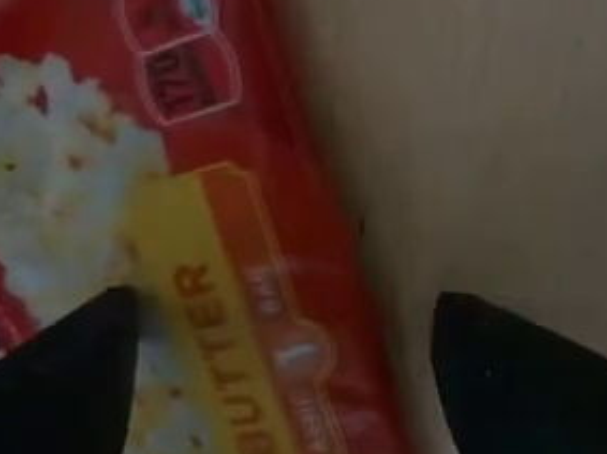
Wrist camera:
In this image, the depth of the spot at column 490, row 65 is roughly 10 cm.
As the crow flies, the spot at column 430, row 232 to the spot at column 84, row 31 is 6 cm.
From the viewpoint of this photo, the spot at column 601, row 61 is 10 cm away.
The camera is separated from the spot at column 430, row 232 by 11 cm.
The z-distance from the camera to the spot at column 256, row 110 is 10 cm.
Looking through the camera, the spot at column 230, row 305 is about 11 cm away.
